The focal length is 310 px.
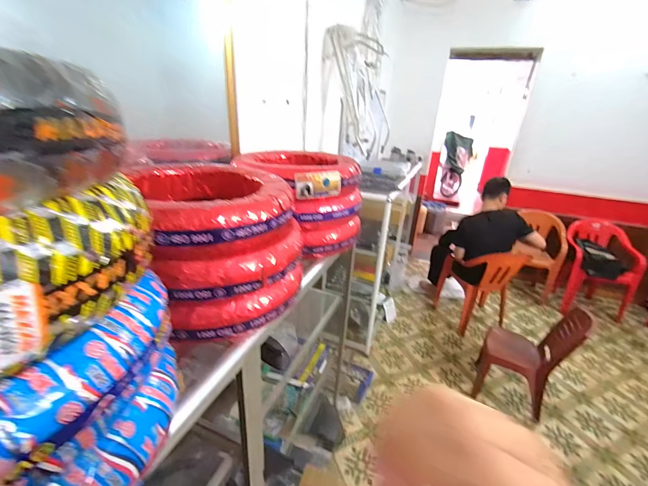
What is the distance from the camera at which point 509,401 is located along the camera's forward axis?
191.2cm

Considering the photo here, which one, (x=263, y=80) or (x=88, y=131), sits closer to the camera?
(x=88, y=131)

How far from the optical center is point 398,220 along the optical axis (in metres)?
2.378

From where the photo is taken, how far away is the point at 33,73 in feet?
0.748

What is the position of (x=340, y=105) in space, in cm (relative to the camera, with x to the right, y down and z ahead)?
(10.5, -86.8, 195.2)

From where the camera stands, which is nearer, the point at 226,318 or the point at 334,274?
the point at 226,318

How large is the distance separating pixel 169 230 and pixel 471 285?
2.383 m

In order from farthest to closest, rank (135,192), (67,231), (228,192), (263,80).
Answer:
(263,80)
(228,192)
(135,192)
(67,231)

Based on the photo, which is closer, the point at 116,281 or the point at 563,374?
the point at 116,281

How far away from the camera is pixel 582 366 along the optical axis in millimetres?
2138

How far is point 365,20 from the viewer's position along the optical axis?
6.880 feet

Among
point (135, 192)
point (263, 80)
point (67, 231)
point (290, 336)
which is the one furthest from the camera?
point (290, 336)

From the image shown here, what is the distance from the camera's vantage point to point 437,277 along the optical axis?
2668mm

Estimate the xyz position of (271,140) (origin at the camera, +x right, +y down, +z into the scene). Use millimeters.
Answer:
(-229, -447, 1357)

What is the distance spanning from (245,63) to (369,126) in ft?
4.107

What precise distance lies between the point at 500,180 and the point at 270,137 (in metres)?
1.753

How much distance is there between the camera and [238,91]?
1.085 m

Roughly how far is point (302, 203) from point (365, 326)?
5.003 ft

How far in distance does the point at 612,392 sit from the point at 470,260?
1167 millimetres

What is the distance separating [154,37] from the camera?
1.297 metres

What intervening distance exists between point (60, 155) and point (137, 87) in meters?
1.413

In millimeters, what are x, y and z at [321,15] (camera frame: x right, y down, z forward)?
(-13, -1142, 1557)

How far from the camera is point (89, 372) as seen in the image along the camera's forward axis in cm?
28.9
